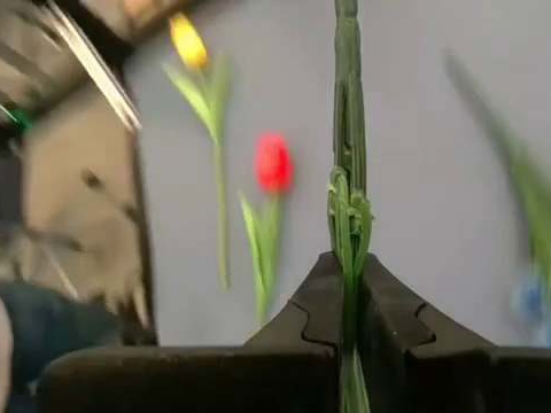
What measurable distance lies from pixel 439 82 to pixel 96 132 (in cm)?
49.9

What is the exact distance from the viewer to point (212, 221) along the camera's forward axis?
397mm

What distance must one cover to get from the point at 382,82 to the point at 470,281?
20.7cm

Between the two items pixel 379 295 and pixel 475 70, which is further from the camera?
pixel 475 70

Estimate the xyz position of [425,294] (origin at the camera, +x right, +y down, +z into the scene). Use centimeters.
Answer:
(11.3, 6.6, 27.0)

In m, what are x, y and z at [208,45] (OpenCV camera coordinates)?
(-0.090, -0.219, 0.515)

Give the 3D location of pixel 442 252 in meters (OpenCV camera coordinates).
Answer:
(0.129, 0.036, 0.275)

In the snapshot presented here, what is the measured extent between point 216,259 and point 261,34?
0.943ft

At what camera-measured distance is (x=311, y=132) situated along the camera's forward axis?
0.378 meters

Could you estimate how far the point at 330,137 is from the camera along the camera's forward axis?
36.5 cm

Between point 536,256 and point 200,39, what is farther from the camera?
point 200,39

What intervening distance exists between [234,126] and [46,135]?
0.392 meters

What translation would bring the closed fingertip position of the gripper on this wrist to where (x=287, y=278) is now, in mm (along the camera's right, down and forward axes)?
(-10, 45, 225)

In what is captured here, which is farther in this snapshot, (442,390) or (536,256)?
(536,256)

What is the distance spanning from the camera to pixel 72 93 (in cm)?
61.4

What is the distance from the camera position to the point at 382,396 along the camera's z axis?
0.229 ft

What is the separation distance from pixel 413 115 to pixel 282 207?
0.488 feet

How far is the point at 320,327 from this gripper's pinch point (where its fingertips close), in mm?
46

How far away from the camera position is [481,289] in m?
0.253

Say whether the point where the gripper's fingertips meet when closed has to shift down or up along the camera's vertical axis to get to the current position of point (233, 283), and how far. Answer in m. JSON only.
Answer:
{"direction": "down", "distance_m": 0.054}

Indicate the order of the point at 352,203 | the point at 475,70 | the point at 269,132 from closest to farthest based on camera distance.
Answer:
1. the point at 352,203
2. the point at 475,70
3. the point at 269,132

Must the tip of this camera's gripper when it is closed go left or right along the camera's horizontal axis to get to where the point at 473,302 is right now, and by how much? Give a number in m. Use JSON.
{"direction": "right", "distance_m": 0.121}

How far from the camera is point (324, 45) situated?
0.413m

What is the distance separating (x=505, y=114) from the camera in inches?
11.32

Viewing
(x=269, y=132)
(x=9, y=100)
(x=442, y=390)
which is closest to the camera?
(x=442, y=390)

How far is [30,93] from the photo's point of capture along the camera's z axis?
0.657 metres

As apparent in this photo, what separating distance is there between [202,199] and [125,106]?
21.2 centimetres
